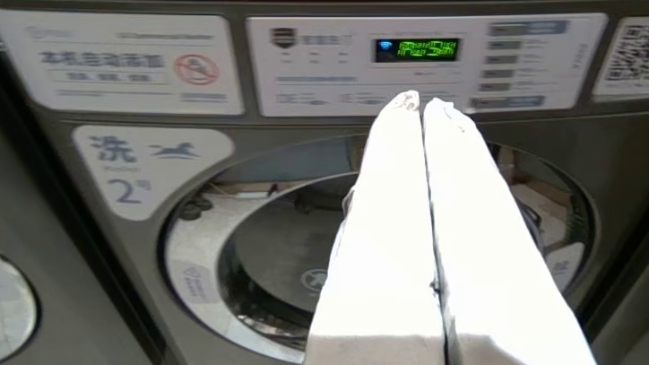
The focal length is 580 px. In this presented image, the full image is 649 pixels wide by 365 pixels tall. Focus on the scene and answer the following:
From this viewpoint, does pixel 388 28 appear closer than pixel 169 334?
Yes

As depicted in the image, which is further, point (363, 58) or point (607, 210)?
point (607, 210)

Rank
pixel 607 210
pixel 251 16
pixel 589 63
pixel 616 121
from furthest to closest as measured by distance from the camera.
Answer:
pixel 607 210
pixel 616 121
pixel 589 63
pixel 251 16

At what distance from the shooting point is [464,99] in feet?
1.654

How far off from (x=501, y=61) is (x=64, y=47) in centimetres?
35.2

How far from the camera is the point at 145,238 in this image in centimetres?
69.0

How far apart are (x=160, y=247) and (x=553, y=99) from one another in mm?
469

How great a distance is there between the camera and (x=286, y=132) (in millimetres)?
541

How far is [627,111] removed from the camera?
1.742 feet

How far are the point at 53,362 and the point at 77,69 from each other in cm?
66.0

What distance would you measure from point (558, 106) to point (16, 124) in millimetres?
534

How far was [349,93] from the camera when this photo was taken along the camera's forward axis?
1.639 ft

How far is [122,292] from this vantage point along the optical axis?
930 mm

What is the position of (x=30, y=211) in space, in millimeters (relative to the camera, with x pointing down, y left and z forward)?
(31, 332, 694)

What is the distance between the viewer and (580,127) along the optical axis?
1.786 ft

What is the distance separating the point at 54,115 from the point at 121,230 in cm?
18.1

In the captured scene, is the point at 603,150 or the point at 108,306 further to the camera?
the point at 108,306

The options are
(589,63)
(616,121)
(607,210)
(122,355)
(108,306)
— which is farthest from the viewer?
(122,355)

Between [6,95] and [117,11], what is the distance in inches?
8.72

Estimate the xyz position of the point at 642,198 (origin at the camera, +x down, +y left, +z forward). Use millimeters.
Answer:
(18, -366, 651)

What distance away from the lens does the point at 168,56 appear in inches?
18.75

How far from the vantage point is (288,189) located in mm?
621

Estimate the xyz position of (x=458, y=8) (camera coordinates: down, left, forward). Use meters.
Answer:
(-0.132, -0.102, 0.433)
